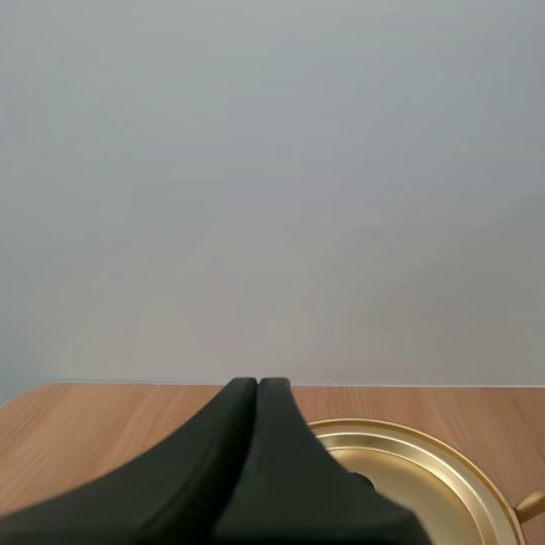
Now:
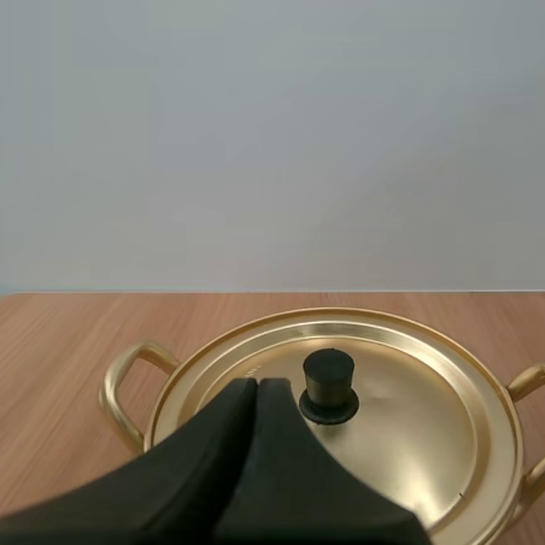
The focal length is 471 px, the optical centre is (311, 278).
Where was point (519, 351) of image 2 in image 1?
[530, 452]
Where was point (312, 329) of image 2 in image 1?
[335, 440]
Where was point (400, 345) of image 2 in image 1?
[417, 459]
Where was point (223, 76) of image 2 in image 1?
[255, 199]
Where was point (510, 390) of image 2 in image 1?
[518, 511]
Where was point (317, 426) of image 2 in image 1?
hidden
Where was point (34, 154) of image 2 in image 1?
[85, 263]
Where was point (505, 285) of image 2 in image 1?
[517, 379]
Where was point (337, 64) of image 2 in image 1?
[355, 189]
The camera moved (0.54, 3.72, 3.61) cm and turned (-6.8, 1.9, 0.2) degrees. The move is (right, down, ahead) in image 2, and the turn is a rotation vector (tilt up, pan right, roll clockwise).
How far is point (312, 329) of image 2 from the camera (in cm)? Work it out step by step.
In image 1: (335, 440)
Lens distortion: small
With the camera's turn undone = (335, 440) rotated by (6.8, -1.9, -0.2) degrees = (319, 379)
Parallax in y = 379 - 329 = 50 px
Pixels from centre = 379 - 278 = 101 px
Depth = (focal length * move down - pixels from centre * move ahead) / parallax = (471 * 3.72 - 101 * 3.61) / 50 = (1752.12 - 364.61) / 50 = 1387.51 / 50 = 27.8 cm
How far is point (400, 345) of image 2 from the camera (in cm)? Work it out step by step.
In image 1: (417, 459)
Lens distortion: small
With the camera's turn undone = (417, 459) rotated by (6.8, -1.9, -0.2) degrees = (398, 396)
Parallax in y = 396 - 345 = 51 px
Pixels from centre = 396 - 278 = 118 px
Depth = (focal length * move down - pixels from centre * move ahead) / parallax = (471 * 3.72 - 118 * 3.61) / 51 = (1752.12 - 425.98) / 51 = 1326.14 / 51 = 26.0 cm
